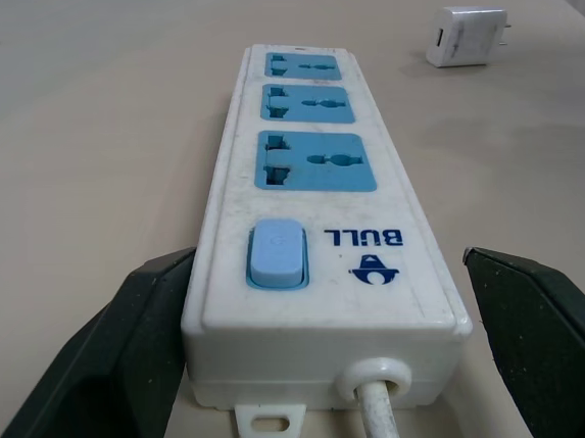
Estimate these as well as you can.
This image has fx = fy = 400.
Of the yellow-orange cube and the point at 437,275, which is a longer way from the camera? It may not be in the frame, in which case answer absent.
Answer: absent
